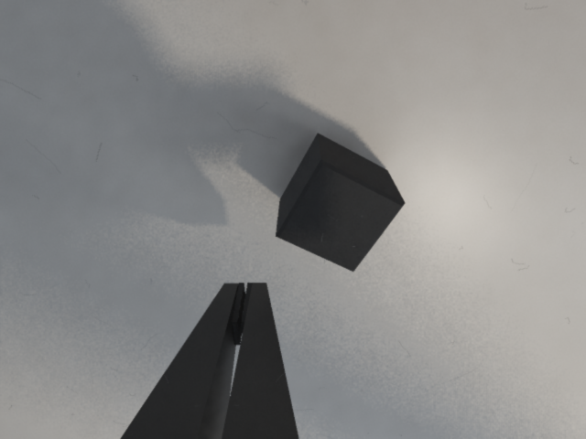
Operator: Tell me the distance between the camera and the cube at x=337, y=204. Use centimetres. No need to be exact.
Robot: The camera is 12 cm from the cube at x=337, y=204.
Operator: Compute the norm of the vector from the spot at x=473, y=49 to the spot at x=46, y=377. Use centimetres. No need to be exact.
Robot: Roughly 26 cm.
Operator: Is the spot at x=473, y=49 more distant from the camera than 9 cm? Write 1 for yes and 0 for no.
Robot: 1
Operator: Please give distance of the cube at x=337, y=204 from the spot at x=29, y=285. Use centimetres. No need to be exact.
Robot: They're about 16 cm apart.
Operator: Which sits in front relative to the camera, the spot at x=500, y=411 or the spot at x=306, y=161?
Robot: The spot at x=306, y=161.
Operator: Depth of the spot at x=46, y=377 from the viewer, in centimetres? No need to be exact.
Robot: Close to 21 cm.
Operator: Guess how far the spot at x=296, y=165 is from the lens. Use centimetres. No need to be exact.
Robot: The spot at x=296, y=165 sits about 15 cm away.
